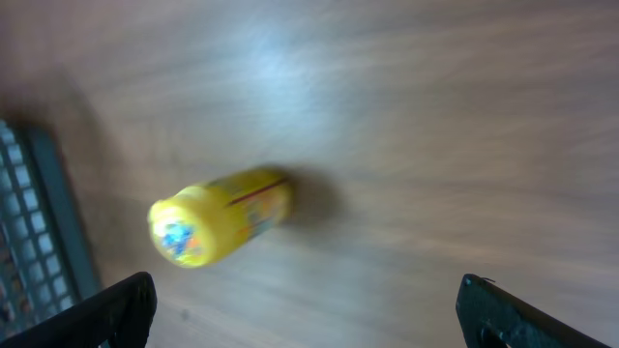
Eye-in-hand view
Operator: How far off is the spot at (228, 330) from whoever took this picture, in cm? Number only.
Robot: 37.3
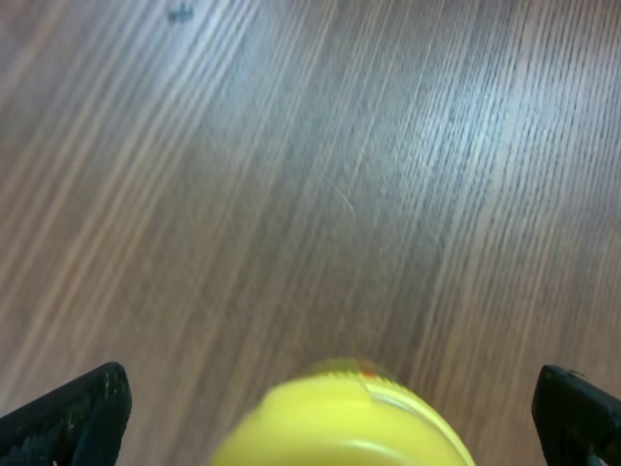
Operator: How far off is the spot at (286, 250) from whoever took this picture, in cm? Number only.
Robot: 17.7
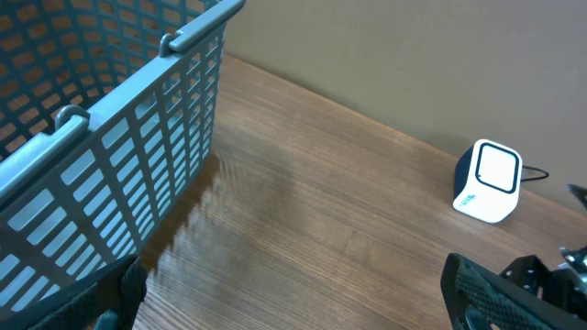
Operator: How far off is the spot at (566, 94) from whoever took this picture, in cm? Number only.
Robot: 48.5
